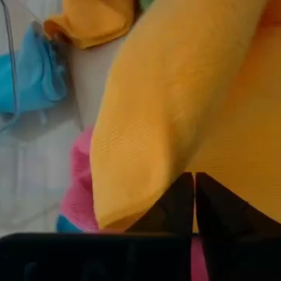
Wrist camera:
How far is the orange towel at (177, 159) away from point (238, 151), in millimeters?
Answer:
91 millimetres
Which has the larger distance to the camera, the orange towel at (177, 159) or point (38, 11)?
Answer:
point (38, 11)
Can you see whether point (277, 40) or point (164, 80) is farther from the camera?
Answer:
point (277, 40)
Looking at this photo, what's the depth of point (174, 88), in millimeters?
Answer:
111 millimetres
